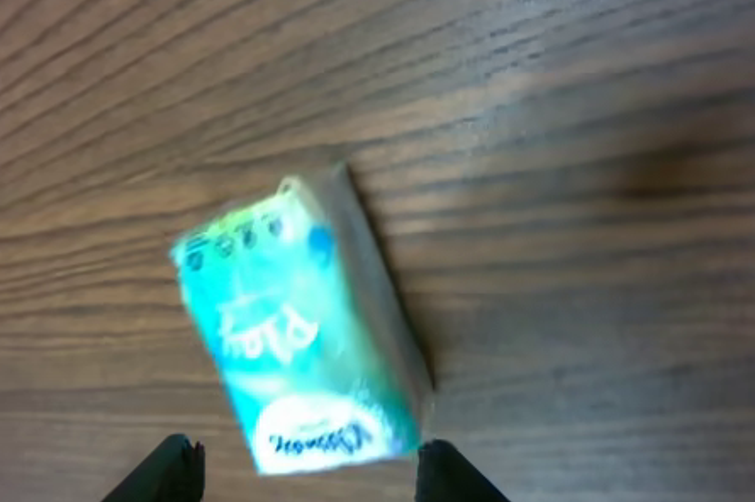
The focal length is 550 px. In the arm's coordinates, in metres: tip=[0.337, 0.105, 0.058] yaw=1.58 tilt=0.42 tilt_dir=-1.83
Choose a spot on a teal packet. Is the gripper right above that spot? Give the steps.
Teal packet: pixel (287, 294)
Spot straight below the gripper: (388, 365)
Offset right in the picture ≈ -0.023 m
Offset up in the picture ≈ 0.017 m
Picture right, in the arm's axes = (cos(yaw), sin(yaw)) = (cos(1.58), sin(1.58)) = (-0.009, 1.000)
Picture up, in the arm's axes = (-sin(yaw), cos(yaw)) = (-1.000, -0.009)
Move = offset right · picture right + offset up · picture up = -0.023 · (-0.009, 1.000) + 0.017 · (-1.000, -0.009) = (-0.017, -0.023) m
Target = tip + move = (0.337, 0.105) + (-0.017, -0.023) = (0.320, 0.082) m
Length of the move = √((-0.017)² + (-0.023)²) = 0.029 m
Lined up (within 0.02 m)? 0.029 ≥ 0.02, so no
